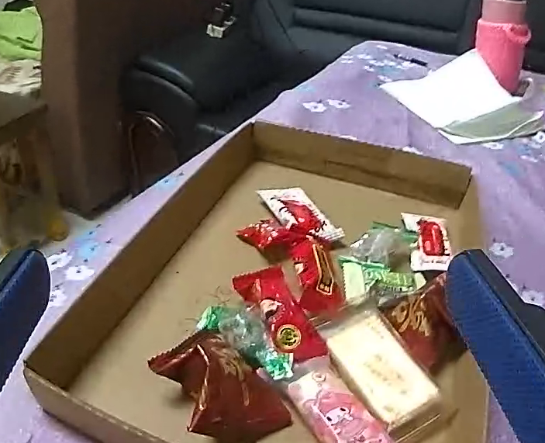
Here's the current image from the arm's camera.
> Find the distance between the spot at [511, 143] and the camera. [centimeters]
50.6
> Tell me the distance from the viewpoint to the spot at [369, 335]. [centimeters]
25.9
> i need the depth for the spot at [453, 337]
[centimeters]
25.9
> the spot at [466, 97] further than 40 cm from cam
Yes
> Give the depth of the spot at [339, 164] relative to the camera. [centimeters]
41.3
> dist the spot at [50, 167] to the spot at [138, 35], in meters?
0.515
